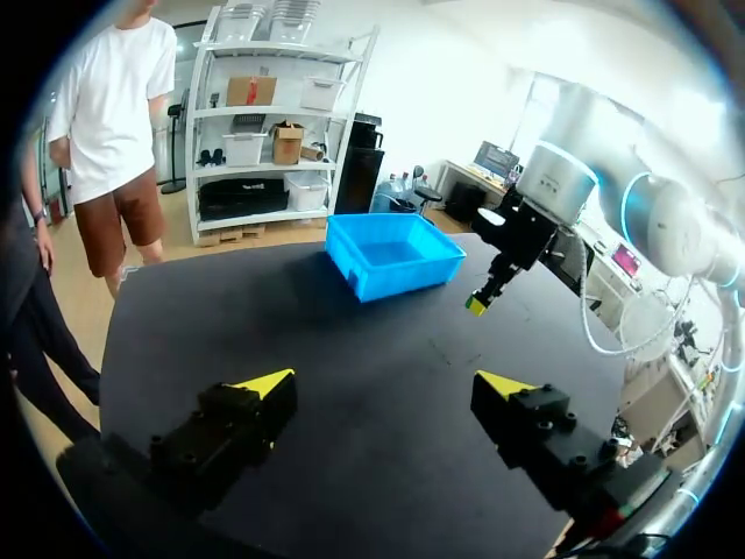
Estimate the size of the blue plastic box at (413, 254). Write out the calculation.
True span ≈ 25.6 cm
Endpoints: (332, 258), (465, 253)
Apparent span = √((465 − 332)² + (258 − 253)²) = 133 px
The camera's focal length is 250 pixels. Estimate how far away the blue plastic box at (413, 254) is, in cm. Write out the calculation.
Depth = focal length × true span / apparent span = 250 × 25.6 / 133 = 48.1 cm
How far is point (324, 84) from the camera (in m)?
1.124
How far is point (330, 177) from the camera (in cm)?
181.0
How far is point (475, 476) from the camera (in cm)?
20.6
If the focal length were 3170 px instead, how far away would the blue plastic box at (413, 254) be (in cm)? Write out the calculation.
Depth = focal length × true span / apparent span = 3170 × 25.6 / 133 = 610.2 cm
